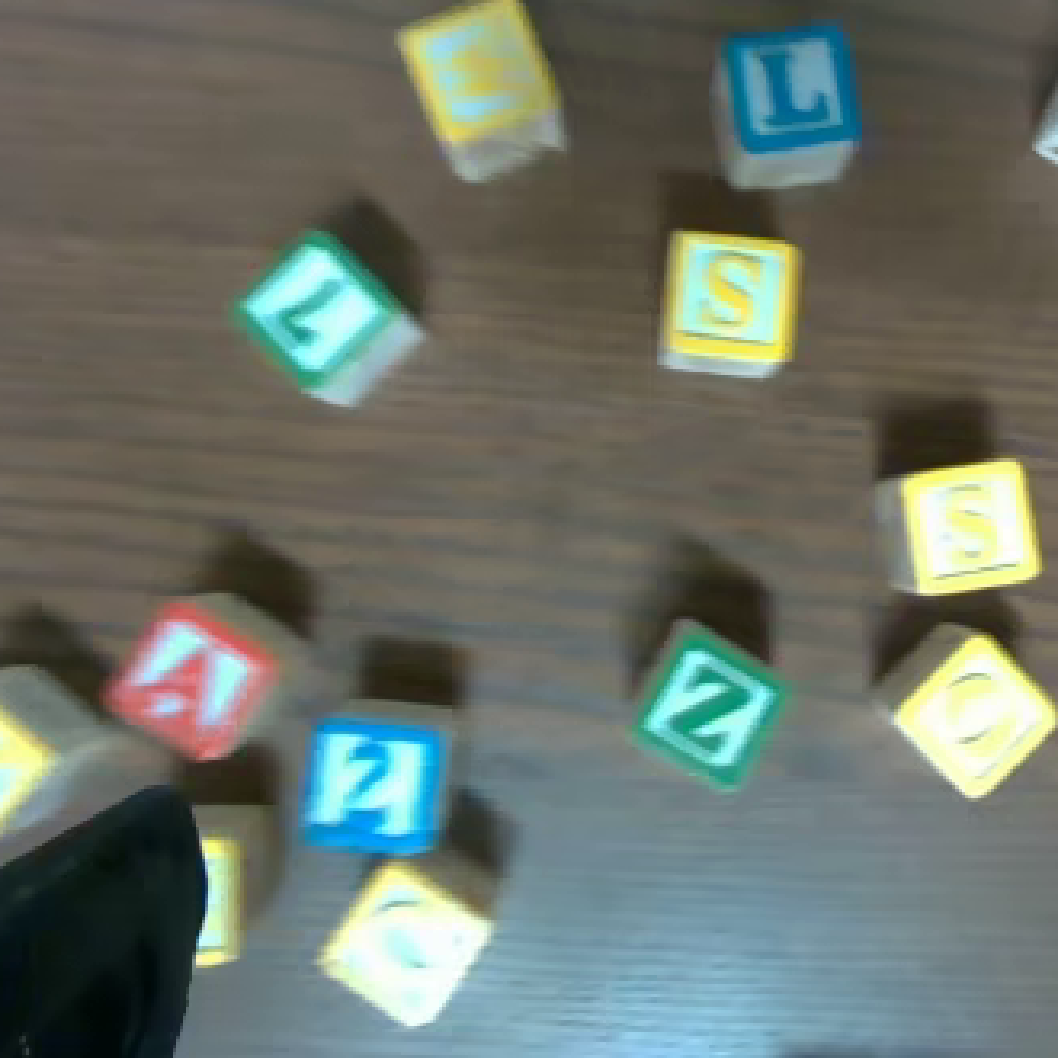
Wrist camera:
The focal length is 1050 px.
Query: Does the green-edged cube near 716,694 stretch wider than 2.8 in? Yes or no?
Result: No.
Query: Teleop here, how wide is the yellow-faced cube near 732,274 so I can set the jaws?
Result: About 1.3 in.
Query: Report the depth value at the yellow-faced cube near 732,274.
Result: Somewhere near 10.1 in.
Query: How far from the camera would you say the green-edged cube near 716,694 is?
Result: About 9.9 in.
